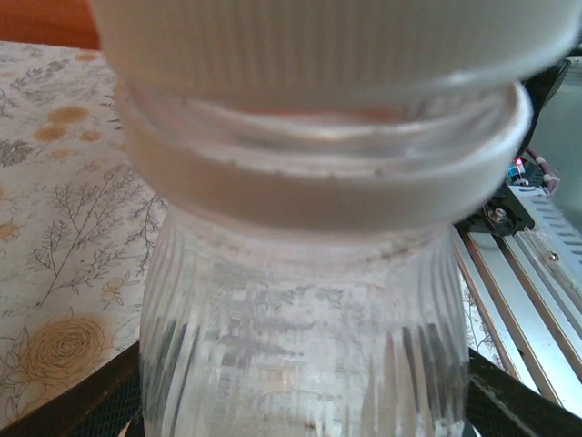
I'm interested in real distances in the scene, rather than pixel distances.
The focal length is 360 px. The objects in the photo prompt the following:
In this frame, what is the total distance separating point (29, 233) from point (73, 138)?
0.134 metres

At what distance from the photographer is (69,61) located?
1.612 feet

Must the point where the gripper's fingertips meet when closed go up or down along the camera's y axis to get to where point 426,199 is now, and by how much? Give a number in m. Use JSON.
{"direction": "up", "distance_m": 0.044}

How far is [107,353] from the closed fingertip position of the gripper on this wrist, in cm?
15.4

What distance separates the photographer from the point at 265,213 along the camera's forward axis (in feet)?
0.649

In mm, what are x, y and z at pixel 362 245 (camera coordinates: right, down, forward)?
(39, 15, 196)

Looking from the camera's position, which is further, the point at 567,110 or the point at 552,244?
the point at 567,110

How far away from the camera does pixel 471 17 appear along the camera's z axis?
0.633 feet

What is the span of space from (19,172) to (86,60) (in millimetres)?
270

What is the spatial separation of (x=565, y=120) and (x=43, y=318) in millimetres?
651

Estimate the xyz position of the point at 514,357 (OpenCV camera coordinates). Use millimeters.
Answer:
(140, 88, 221)

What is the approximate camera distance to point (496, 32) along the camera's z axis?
0.654 feet

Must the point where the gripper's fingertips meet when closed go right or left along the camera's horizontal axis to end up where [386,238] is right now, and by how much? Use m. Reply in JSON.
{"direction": "right", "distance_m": 0.052}

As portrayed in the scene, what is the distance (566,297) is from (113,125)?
0.441 meters

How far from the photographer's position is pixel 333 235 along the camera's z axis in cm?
20.1

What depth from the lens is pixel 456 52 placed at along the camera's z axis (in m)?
0.203

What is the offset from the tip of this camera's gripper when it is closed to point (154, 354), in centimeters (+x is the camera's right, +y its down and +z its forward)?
(-3.2, -0.3, -1.9)

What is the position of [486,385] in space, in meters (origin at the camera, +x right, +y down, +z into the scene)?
(0.034, 0.029, 0.060)

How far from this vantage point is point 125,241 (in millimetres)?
261

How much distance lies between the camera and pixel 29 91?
1.366ft

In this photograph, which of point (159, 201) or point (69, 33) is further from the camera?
point (69, 33)

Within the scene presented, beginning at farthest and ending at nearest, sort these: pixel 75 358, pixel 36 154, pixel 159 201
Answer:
pixel 36 154 → pixel 159 201 → pixel 75 358

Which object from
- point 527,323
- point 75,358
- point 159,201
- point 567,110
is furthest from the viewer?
point 567,110

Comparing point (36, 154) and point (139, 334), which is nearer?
point (139, 334)

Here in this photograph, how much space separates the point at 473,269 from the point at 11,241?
1.123ft

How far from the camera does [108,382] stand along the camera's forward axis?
6.2 centimetres

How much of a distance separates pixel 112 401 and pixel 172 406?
2.9 centimetres
